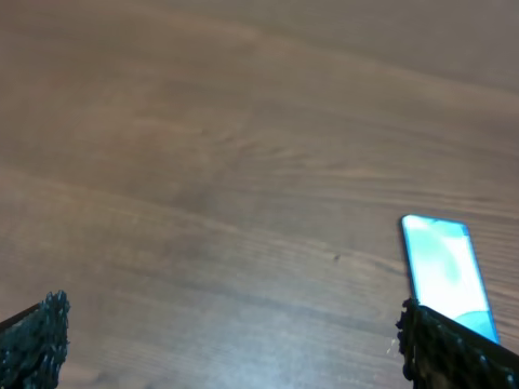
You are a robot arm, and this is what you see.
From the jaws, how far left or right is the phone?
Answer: Right by 0.21 m
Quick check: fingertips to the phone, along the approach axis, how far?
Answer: 0.20 m
